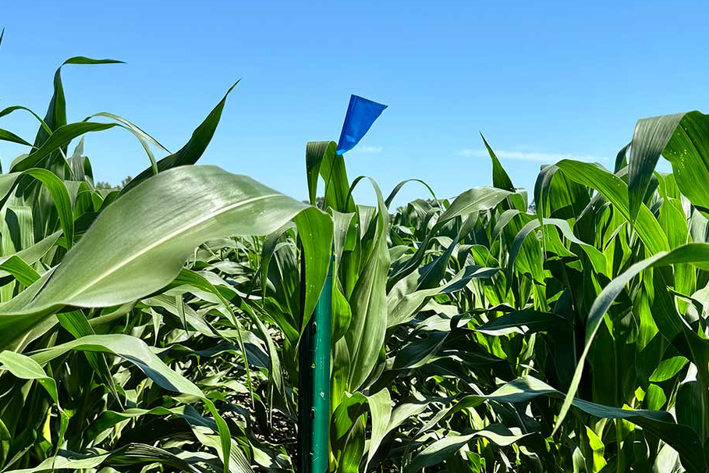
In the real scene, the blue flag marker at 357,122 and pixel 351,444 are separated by 0.43 m, point to point.
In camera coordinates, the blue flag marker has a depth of 1.07 m.
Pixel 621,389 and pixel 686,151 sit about 0.38 m from each other.
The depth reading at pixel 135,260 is 0.54 m.
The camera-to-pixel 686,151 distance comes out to 0.76 m.
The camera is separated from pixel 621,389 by 1.03 m.
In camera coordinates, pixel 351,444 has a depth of 1.02 m.
